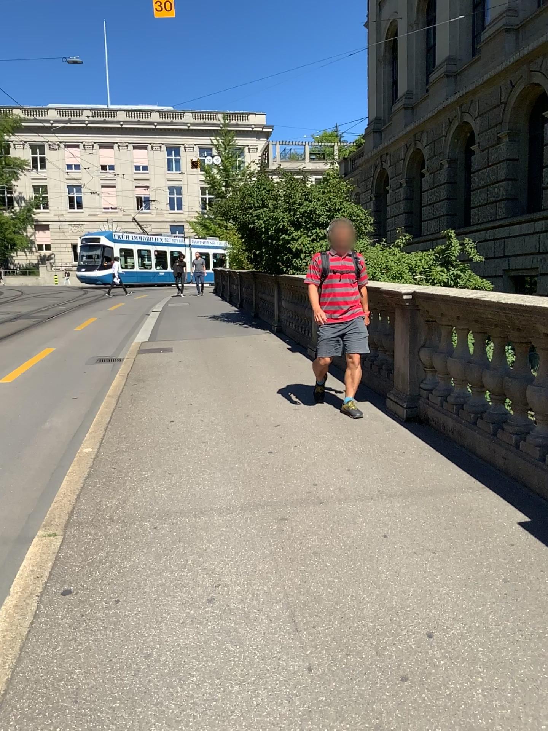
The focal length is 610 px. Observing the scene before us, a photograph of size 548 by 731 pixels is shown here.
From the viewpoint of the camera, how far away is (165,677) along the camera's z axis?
80.0 inches

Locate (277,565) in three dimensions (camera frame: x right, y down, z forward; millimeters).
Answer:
(8, 906, 2730)

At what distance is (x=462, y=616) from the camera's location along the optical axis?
229cm

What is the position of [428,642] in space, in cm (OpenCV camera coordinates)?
(54, 99, 215)

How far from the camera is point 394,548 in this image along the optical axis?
111 inches

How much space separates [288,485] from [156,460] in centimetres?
97

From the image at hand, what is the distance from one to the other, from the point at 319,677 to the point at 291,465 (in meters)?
2.04

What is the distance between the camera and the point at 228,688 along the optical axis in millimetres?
1977

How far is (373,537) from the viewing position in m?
2.95

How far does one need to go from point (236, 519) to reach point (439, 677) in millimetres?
1455

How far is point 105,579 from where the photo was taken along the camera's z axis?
265 centimetres

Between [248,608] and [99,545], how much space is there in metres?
0.93

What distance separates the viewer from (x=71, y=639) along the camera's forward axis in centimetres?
225

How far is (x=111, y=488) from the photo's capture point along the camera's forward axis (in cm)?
363

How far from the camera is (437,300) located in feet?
14.1

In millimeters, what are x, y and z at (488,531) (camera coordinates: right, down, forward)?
(1033, 813, 2951)

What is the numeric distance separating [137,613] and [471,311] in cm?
276
